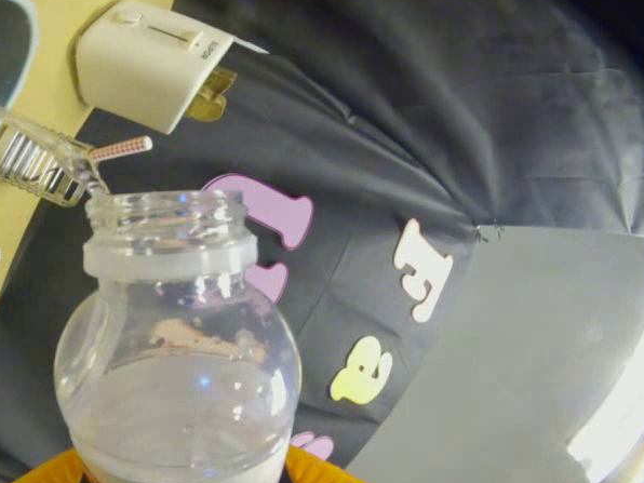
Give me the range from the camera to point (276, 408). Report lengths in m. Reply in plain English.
Point (276, 408) is at a depth of 0.079 metres.
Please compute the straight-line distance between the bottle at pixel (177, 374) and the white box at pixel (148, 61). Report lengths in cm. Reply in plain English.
The straight-line distance between the bottle at pixel (177, 374) and the white box at pixel (148, 61) is 37.1 centimetres.
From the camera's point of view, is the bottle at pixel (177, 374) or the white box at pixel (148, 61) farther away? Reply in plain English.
Out of the white box at pixel (148, 61) and the bottle at pixel (177, 374), the one further from the camera is the white box.
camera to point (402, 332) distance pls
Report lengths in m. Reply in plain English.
The z-distance from the camera to point (402, 332) is 1.201 metres.
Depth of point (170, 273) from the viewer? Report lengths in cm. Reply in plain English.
The range from the camera to point (170, 273) is 7.1 centimetres.
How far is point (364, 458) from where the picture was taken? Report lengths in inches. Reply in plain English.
The z-distance from the camera to point (364, 458) is 47.1 inches.
